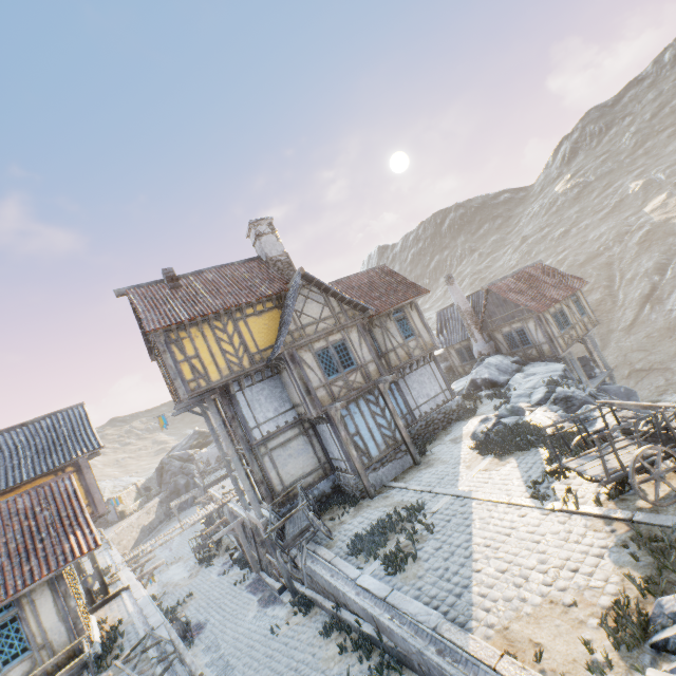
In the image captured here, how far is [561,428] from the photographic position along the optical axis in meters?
11.4

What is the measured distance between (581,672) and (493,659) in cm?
119

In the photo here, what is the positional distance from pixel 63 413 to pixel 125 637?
479 inches

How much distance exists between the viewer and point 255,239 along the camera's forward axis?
62.2 ft

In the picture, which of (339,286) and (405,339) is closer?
(405,339)

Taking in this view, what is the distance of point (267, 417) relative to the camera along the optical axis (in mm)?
15461

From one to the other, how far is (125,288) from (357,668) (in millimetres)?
16353

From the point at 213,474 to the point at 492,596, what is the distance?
43218 mm

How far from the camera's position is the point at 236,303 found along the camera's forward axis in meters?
15.4

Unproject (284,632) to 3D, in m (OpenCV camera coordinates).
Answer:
(-1.86, 10.27, 11.80)

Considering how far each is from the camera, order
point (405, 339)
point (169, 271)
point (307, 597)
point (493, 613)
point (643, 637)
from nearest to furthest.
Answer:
1. point (643, 637)
2. point (493, 613)
3. point (307, 597)
4. point (169, 271)
5. point (405, 339)

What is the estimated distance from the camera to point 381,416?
15.4m

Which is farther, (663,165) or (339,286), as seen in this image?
(663,165)

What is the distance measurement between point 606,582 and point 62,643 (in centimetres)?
1598

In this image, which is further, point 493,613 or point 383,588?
point 383,588

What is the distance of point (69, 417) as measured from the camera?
18.8m

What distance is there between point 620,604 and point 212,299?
15.7 metres

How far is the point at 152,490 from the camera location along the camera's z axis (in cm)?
5078

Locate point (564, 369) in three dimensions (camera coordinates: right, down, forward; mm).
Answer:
(11867, 1632, 17703)

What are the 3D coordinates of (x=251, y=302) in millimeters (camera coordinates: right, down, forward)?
(-4031, -1657, 15828)

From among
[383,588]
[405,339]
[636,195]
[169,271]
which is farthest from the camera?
[636,195]

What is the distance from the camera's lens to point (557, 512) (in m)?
8.08

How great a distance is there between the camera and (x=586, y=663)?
4715 mm
